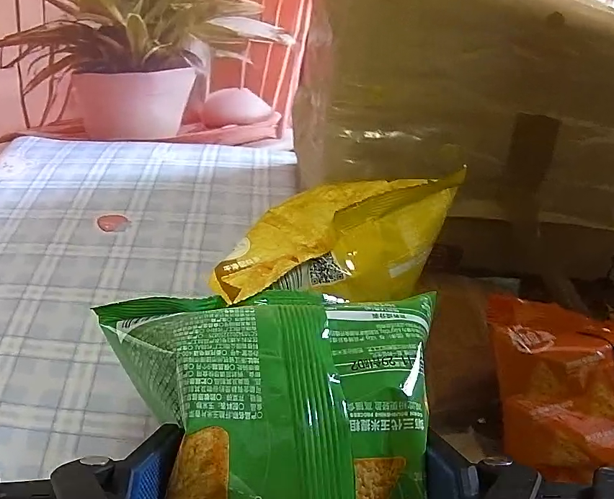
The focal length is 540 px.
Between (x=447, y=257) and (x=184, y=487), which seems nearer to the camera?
(x=184, y=487)

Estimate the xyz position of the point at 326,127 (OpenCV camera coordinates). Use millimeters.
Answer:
(11, -67, 289)

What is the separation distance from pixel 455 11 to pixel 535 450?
21.3 cm

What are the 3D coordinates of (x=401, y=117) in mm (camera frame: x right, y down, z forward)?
(50, -71, 279)

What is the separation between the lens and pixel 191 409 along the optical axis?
0.395ft

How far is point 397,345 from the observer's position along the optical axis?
0.438 feet

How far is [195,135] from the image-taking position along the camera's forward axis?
621 mm

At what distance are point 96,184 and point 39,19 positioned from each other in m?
0.21

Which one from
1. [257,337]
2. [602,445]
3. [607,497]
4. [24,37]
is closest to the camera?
[607,497]

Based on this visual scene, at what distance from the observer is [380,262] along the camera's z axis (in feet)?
0.70

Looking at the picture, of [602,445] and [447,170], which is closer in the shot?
[602,445]

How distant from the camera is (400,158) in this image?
292 millimetres

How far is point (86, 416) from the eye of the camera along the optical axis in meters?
0.25

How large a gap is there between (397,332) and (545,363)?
123mm

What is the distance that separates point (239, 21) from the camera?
0.57 metres

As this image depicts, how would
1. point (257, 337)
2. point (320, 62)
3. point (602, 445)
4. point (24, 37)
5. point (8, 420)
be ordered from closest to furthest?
point (257, 337) → point (602, 445) → point (8, 420) → point (320, 62) → point (24, 37)

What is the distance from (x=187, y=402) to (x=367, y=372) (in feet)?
0.14

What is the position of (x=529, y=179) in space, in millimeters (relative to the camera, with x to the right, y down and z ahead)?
(130, -43, 297)

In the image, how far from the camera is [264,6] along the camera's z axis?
1.860 feet

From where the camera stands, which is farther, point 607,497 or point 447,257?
point 447,257

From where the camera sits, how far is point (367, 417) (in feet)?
0.40

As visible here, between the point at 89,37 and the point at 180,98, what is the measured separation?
0.422ft

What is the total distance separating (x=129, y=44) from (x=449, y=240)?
413mm
